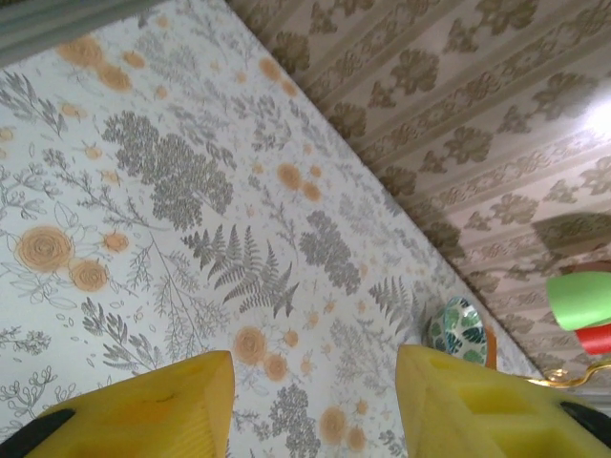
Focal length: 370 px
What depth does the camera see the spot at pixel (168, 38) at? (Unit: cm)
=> About 46.9 centimetres
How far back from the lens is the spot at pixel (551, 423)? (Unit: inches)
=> About 2.3 inches
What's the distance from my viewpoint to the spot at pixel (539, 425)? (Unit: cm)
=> About 5.8 centimetres
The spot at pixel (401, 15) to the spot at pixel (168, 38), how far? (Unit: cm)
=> About 30.6 centimetres
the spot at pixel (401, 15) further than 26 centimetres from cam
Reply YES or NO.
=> YES
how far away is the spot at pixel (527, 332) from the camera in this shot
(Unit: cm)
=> About 79.7 centimetres
